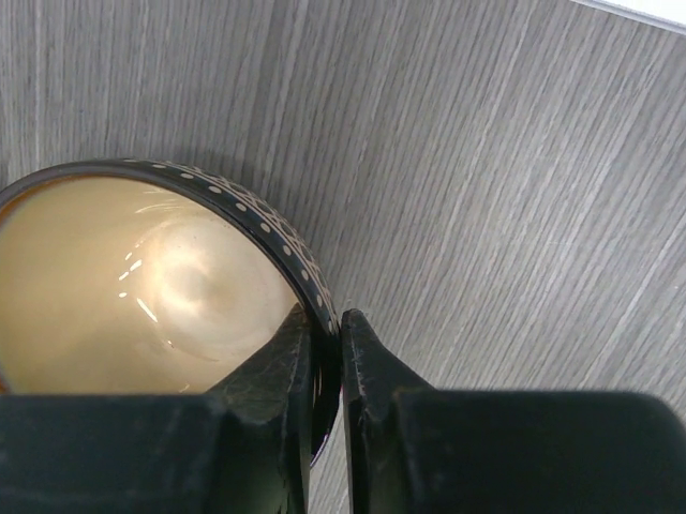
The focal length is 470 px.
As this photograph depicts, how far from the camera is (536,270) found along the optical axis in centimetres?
16.3

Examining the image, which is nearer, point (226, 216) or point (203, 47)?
point (226, 216)

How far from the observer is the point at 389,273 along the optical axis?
0.563ft

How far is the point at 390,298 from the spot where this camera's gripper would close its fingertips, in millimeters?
34

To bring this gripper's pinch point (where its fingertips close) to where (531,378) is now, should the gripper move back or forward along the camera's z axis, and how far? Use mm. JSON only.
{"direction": "forward", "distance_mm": 28}

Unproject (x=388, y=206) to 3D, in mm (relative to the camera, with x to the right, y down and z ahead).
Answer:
(16, -18, 163)

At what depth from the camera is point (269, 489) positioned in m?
0.059

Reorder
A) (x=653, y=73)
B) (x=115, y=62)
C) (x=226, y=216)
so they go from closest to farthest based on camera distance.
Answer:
1. (x=226, y=216)
2. (x=653, y=73)
3. (x=115, y=62)

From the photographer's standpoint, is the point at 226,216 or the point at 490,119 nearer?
the point at 226,216

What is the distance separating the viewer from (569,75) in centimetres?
14.1

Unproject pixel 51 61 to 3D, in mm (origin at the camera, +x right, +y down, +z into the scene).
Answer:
(-103, -70, 163)

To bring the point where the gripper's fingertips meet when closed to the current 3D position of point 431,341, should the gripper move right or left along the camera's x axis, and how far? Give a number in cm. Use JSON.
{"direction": "right", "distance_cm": 3.8}

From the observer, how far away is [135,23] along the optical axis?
155mm

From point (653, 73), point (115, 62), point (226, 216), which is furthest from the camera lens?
point (115, 62)

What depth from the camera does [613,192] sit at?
0.150 m

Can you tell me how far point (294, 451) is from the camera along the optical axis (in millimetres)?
82

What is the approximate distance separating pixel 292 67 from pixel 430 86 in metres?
0.045

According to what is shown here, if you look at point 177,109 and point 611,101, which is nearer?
point 611,101

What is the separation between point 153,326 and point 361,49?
0.395 feet

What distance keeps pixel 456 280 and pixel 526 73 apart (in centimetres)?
7.2

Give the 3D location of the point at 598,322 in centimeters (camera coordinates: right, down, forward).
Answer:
(9.2, 2.4, 16.6)

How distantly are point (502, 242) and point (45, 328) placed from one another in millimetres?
154

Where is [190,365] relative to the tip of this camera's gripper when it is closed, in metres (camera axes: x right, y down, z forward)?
(-0.053, 0.021, 0.023)

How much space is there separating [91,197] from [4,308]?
0.140ft

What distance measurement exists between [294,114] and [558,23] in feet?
0.280

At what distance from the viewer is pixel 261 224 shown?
0.114 m

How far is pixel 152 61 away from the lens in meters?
0.158
